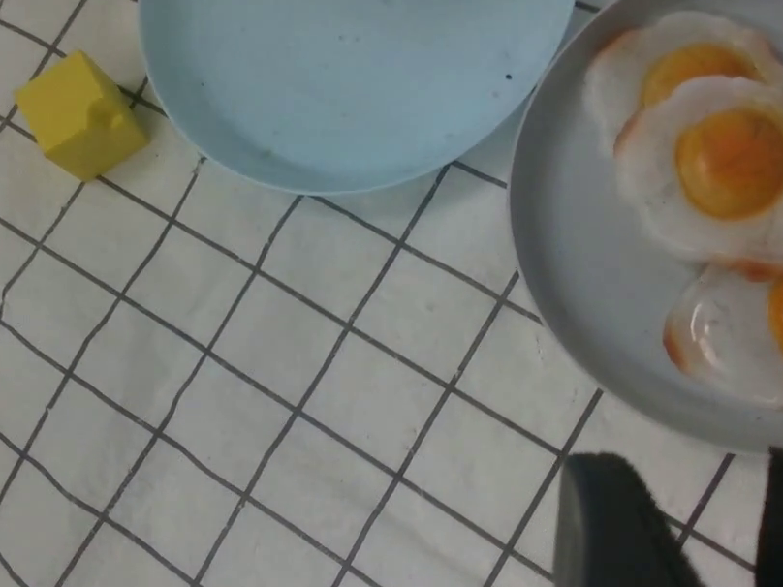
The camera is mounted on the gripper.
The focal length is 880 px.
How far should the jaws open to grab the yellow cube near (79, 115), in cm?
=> 4.2
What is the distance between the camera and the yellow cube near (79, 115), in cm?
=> 36.8
